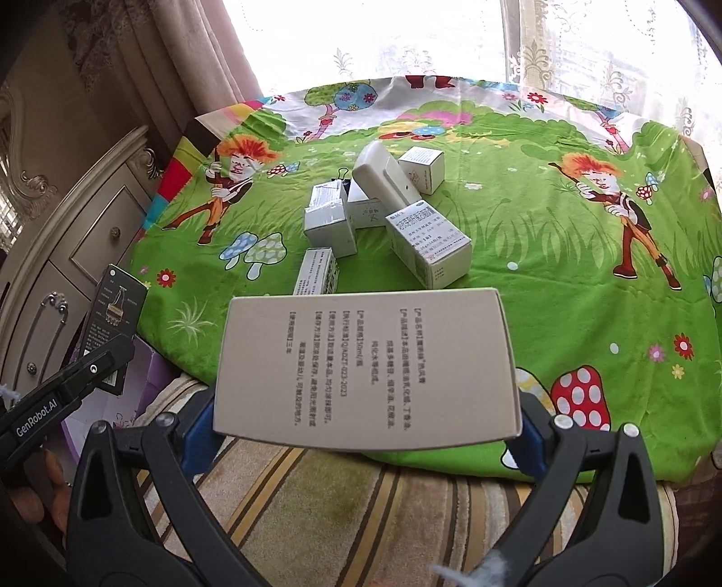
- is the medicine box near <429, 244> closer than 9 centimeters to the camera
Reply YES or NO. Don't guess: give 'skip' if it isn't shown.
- NO.
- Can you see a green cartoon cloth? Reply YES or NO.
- YES.
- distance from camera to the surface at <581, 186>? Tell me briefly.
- About 26.9 centimeters.
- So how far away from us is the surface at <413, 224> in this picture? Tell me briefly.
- The camera is 21.9 centimeters from the surface at <413, 224>.
